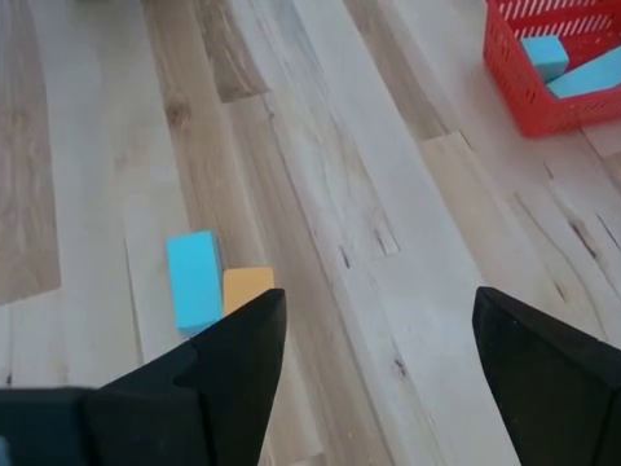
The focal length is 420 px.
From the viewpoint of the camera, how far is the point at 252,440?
0.081m

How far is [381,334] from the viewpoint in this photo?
0.255m

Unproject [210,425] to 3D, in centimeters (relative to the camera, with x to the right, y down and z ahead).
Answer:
(-1.4, 2.8, 6.2)

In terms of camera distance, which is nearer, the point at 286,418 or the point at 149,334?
the point at 286,418

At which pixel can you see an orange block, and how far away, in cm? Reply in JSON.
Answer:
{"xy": [246, 285], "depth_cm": 24.3}

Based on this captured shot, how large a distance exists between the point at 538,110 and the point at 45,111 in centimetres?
37.1

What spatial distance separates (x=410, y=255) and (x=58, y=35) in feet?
1.163

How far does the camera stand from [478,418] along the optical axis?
232 millimetres

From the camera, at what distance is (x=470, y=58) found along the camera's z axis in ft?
1.134

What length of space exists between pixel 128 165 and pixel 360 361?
0.218m

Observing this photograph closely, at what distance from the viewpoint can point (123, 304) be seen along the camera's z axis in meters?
0.273

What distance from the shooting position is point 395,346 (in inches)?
9.92

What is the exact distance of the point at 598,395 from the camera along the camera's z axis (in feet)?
0.188

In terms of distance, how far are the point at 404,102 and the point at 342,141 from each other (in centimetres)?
6.3

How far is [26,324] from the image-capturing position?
0.890 feet

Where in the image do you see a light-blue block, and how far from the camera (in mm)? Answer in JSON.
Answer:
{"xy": [192, 280], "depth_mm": 261}

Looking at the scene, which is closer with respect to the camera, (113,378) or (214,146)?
(113,378)

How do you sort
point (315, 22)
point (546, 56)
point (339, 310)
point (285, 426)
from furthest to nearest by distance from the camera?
point (315, 22), point (546, 56), point (339, 310), point (285, 426)

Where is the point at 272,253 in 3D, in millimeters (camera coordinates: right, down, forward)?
(-25, 13, 282)
